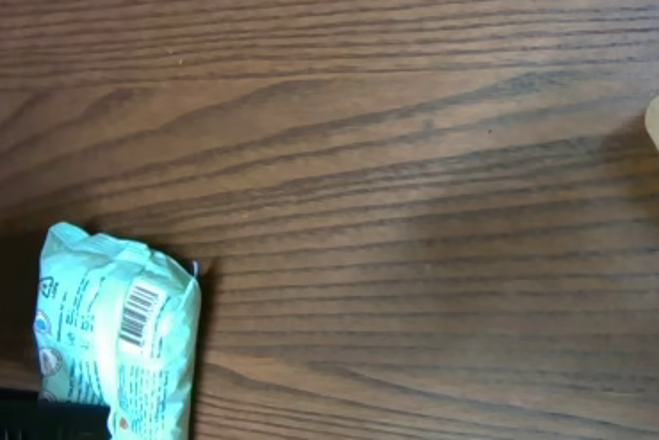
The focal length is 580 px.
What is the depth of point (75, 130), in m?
0.268
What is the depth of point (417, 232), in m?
0.230
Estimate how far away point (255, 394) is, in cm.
26.4
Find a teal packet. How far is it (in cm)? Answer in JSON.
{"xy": [120, 294], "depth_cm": 24.5}
